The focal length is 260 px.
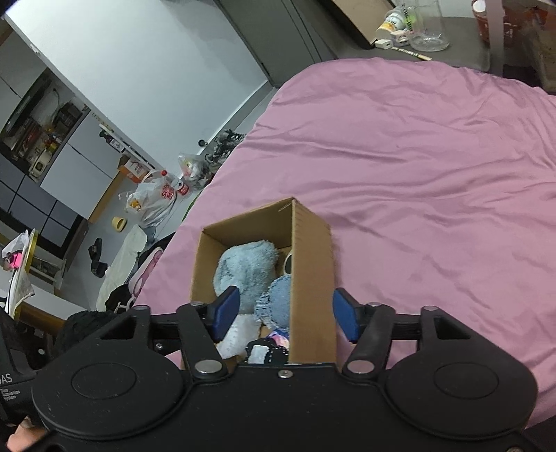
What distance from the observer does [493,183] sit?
0.257 m

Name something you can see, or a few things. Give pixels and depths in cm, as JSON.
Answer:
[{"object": "box", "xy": [313, 278], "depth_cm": 25.5}]

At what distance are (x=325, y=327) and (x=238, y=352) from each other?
115mm

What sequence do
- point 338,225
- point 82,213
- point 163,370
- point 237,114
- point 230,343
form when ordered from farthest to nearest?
point 82,213
point 237,114
point 338,225
point 230,343
point 163,370

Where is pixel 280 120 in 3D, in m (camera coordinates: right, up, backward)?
(-0.012, 0.238, -0.536)

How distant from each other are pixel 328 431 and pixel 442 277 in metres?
0.265

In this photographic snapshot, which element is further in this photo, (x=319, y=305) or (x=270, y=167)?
(x=270, y=167)

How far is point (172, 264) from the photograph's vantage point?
48.4 centimetres

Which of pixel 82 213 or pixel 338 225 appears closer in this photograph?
pixel 338 225

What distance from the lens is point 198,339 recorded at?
0.069m

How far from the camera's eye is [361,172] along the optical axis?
1.210ft

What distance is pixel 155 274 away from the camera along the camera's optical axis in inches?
19.65

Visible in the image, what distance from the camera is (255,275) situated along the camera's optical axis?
30.0cm

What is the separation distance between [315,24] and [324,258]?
2.208 feet

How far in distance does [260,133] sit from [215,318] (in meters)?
0.515

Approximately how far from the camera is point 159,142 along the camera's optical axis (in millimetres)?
1244

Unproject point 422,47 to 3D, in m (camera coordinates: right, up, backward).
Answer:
(0.360, 0.479, -0.487)

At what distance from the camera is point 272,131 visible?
0.528 meters
